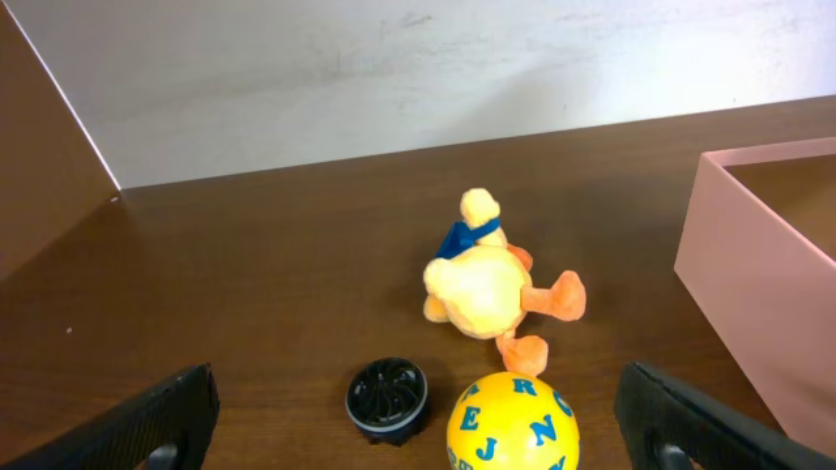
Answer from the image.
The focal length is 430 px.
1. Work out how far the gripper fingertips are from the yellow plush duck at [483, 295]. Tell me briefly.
Close to 0.195 m.
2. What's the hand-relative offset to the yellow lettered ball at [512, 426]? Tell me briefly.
0.046 m right, 0.102 m down and 0.074 m forward, gripper frame.
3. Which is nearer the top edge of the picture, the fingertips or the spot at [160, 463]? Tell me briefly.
The fingertips are nearer the top of the picture than the spot at [160, 463].
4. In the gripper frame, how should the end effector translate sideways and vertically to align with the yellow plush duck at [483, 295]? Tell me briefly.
The gripper should go 0.043 m right and 0.089 m down.
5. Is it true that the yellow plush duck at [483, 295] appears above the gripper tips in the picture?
Yes.
